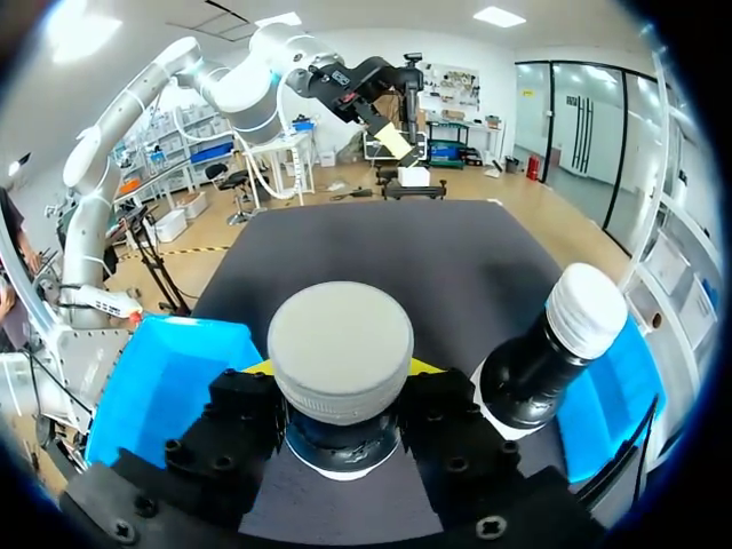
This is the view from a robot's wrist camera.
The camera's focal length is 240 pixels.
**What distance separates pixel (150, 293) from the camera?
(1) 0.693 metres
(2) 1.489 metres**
(2)

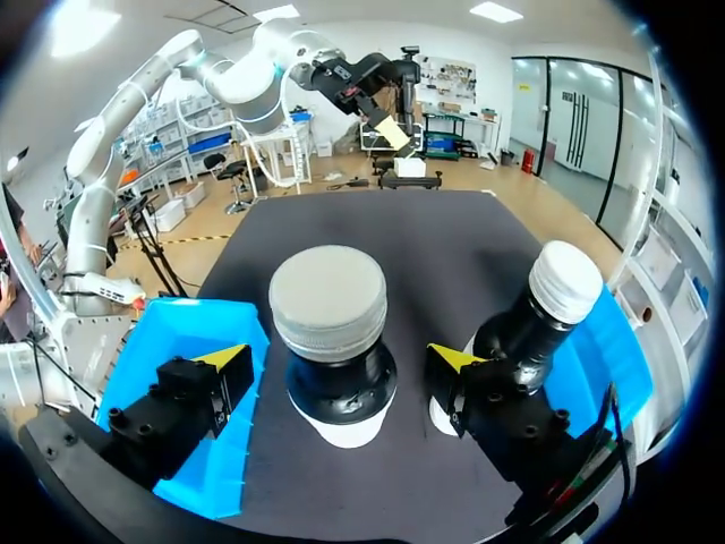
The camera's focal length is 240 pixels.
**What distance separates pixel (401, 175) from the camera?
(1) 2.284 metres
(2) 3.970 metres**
(1)

